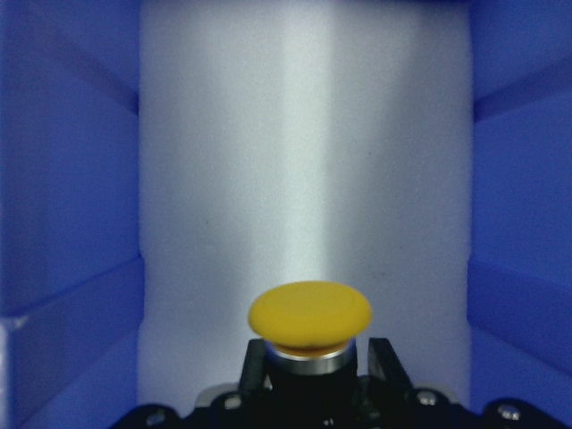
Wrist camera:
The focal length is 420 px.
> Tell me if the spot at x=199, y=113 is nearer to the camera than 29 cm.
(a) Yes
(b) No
a
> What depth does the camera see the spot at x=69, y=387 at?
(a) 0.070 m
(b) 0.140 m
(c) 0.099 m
b
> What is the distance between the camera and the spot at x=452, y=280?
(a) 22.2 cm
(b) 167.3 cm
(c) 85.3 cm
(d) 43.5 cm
a
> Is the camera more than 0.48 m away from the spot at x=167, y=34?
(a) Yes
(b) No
b
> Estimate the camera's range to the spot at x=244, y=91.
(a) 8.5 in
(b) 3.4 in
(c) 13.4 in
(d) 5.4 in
a
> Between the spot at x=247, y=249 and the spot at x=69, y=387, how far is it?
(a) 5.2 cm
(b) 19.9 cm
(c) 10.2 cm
c
